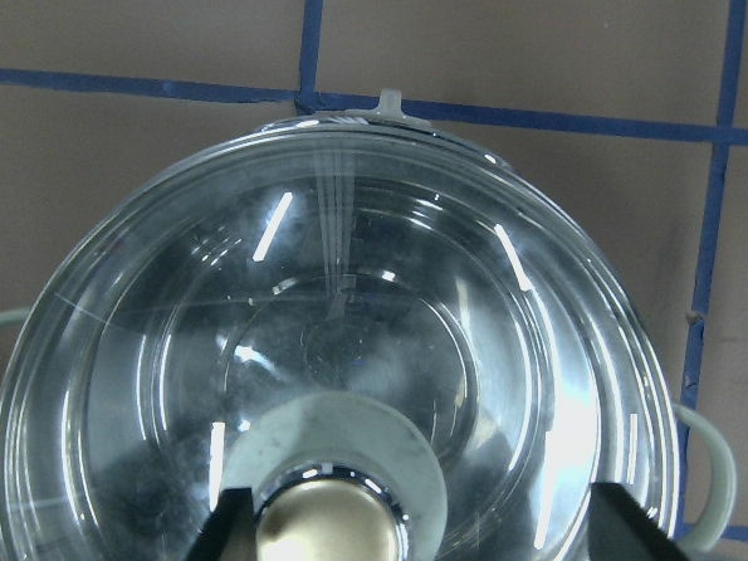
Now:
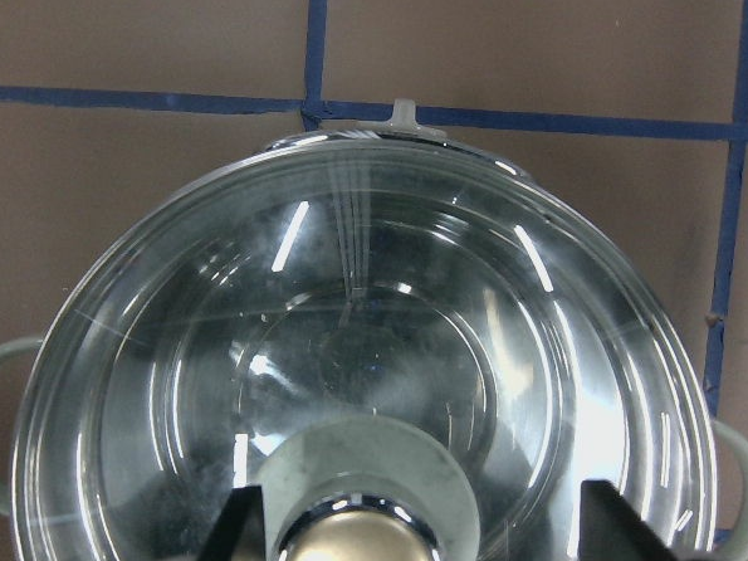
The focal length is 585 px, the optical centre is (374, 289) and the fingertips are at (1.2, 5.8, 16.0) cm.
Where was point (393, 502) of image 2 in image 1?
[362, 475]
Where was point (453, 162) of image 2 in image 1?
[431, 151]
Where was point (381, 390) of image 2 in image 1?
[364, 376]
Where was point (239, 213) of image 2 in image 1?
[222, 196]
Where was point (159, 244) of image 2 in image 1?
[142, 227]
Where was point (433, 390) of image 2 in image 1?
[414, 377]
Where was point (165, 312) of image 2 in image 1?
[151, 296]
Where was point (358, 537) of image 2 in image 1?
[327, 505]
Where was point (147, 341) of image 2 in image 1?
[130, 326]
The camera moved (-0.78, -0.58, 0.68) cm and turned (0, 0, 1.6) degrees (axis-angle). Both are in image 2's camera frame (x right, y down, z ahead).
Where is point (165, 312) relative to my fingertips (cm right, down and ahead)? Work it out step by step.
Match in image 1: (151, 296)
Lens distortion: small
Corrected for the turn = (151, 296) rotated by (0, 0, -1.6) degrees = (151, 302)
Disparity in x = 151 - 165 = -14 px
Pixels from centre = 151 - 374 = -223 px
Depth = (focal length * move right - pixels from centre * move ahead) / disparity = (585 * (-0.78) - (-223) * 0.68) / (-14) = (-456.3 - (-151.64)) / (-14) = -304.66 / (-14) = 21.8 cm
Right of the camera = (x - centre x) * depth / focal length = (165 - 374) * 21.8 / 585 = -7.8 cm
Down from the camera = (y - centre y) * depth / focal length = (312 - 289) * 21.8 / 585 = 0.9 cm
Offset = (right, down, depth) - fingertips = (-7.8, 0.9, 21.8) - (1.2, 5.8, 16.0) = (-9.0, -4.9, 5.8) cm
Between the fingers? no
